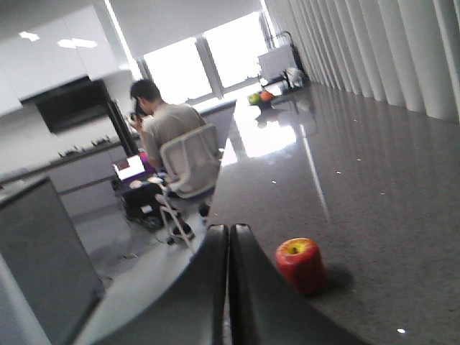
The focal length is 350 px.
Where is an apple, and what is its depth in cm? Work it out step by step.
Pixel: (297, 255)
Endpoints: (293, 239), (307, 293)
Apparent size = sqrt((307 - 293)^2 + (293 - 239)^2) = 56 px
True size ≈ 7.3 cm
Depth = focal length * true size / apparent size = 350 * 7.3 / 56 = 45.6 cm
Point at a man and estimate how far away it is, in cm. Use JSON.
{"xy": [169, 121], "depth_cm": 235.6}
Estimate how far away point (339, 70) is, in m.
1.866
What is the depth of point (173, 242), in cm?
296.2
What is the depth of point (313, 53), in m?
2.406
